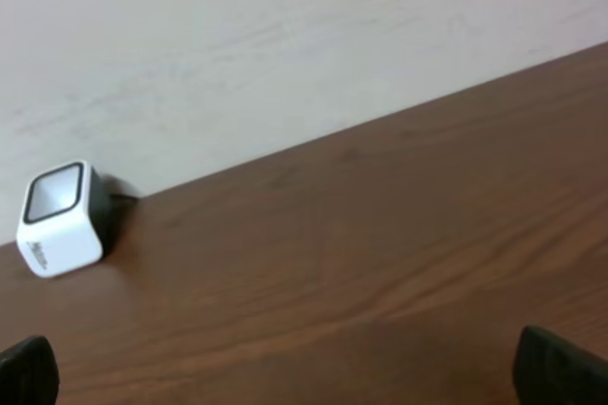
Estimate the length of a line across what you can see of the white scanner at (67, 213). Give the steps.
Actual size: about 13.7 cm
Endpoints: (55, 275), (78, 160)
Size in the image = sqrt((78 - 55)^2 + (275 - 160)^2) = 117 px
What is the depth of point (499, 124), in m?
0.472
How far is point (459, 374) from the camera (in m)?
0.258
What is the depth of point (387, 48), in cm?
53.5
